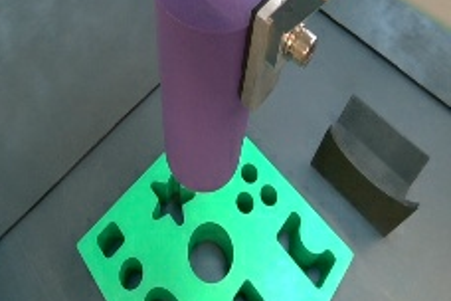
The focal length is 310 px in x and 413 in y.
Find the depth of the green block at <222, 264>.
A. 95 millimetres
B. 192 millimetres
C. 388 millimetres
C. 388 millimetres
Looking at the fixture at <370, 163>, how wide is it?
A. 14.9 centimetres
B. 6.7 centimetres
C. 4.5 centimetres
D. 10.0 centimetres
A. 14.9 centimetres
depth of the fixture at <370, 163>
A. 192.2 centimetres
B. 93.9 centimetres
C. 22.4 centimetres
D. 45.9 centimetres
D. 45.9 centimetres
